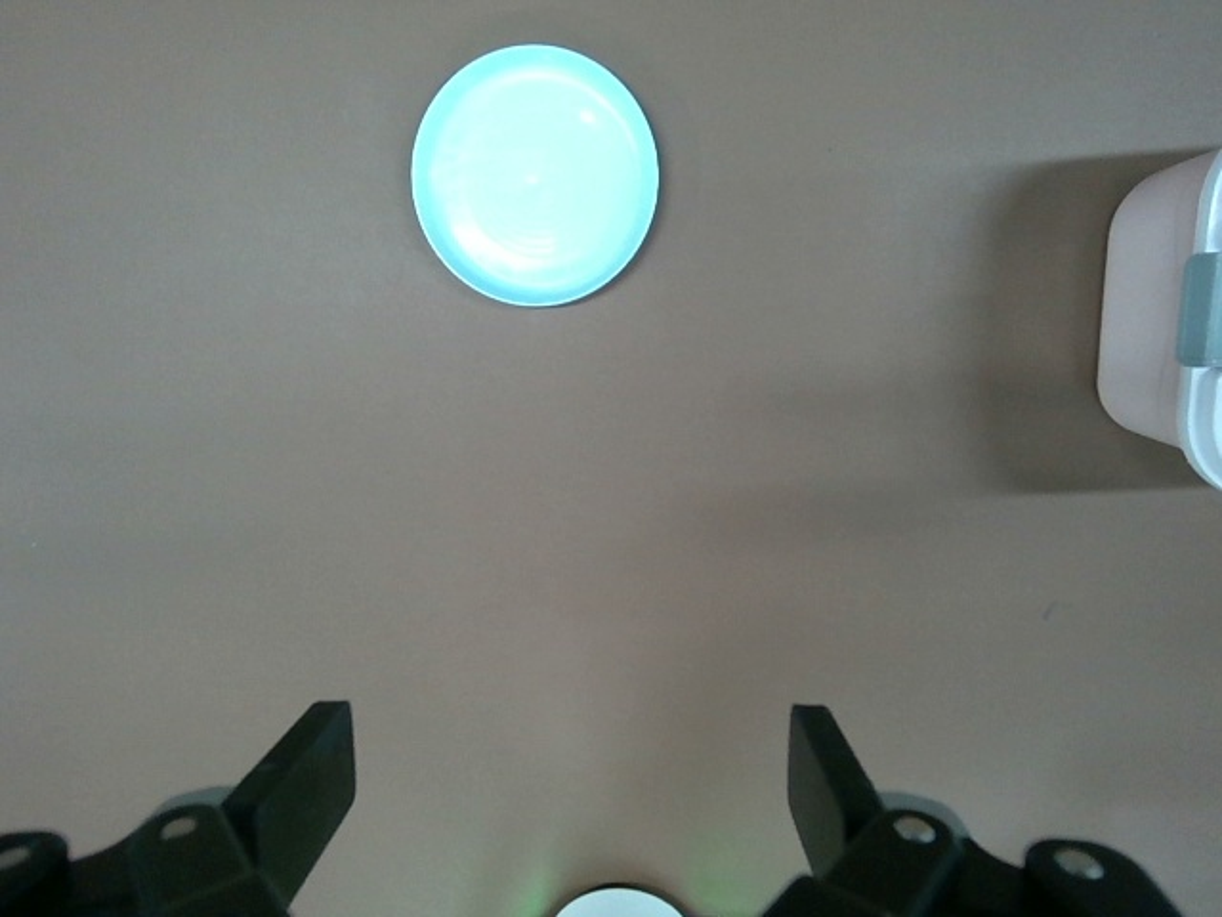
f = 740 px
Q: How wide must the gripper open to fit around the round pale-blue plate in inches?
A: 7.3
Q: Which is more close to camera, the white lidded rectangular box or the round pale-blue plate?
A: white lidded rectangular box
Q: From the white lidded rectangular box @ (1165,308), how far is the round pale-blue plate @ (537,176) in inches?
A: 17.2
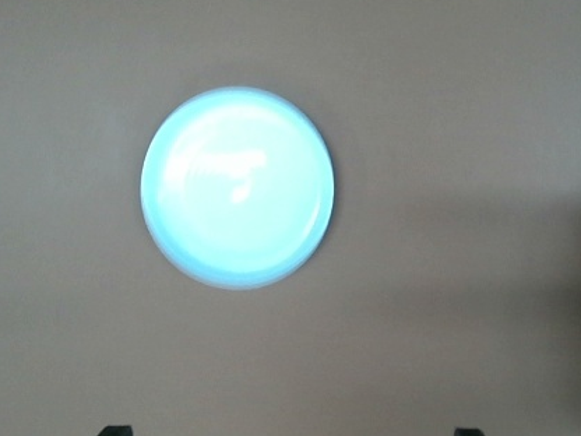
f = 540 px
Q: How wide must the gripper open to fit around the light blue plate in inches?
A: 7.3
